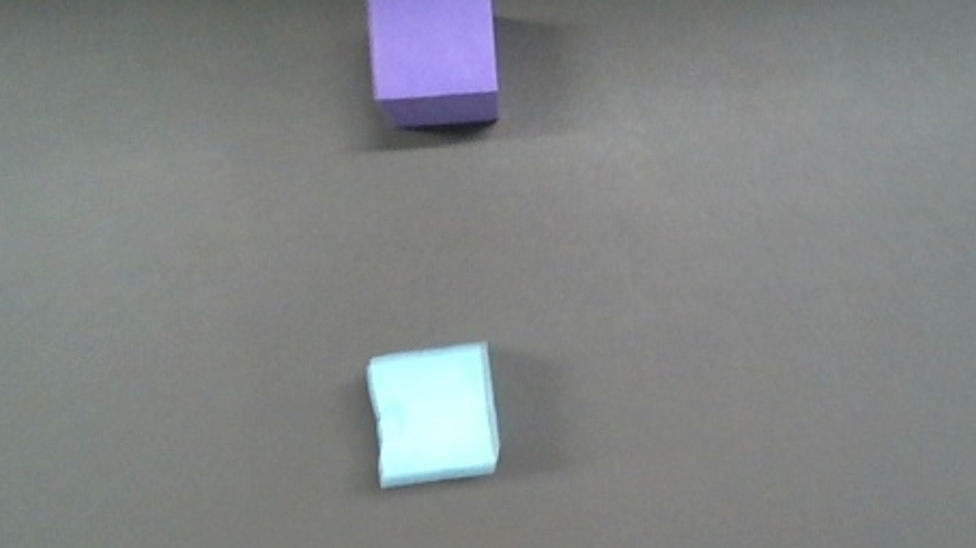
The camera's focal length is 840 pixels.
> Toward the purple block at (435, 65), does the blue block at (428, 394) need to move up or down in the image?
Up
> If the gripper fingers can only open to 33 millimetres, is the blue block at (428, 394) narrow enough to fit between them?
No
